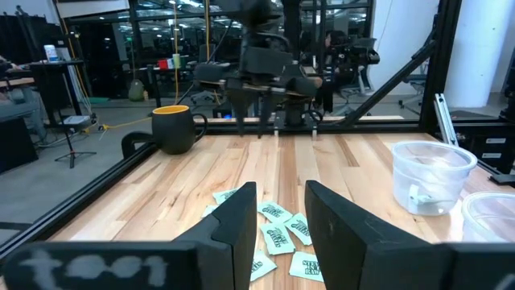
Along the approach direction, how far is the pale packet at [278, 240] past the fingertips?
About 0.185 m along the axis.
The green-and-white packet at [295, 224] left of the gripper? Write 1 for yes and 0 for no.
0
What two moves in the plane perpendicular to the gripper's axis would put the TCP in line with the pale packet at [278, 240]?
The alignment correction needed for the pale packet at [278, 240] in the end effector's frame is 0.013 m to the right and 0.177 m down.
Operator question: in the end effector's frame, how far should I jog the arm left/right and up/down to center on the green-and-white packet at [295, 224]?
Go 0.041 m to the right and 0.176 m down.
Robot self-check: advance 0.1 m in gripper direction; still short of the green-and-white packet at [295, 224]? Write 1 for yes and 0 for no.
1
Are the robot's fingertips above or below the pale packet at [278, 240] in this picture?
In the picture, the robot's fingertips are above the pale packet at [278, 240].
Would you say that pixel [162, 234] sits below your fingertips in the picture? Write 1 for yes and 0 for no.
1.
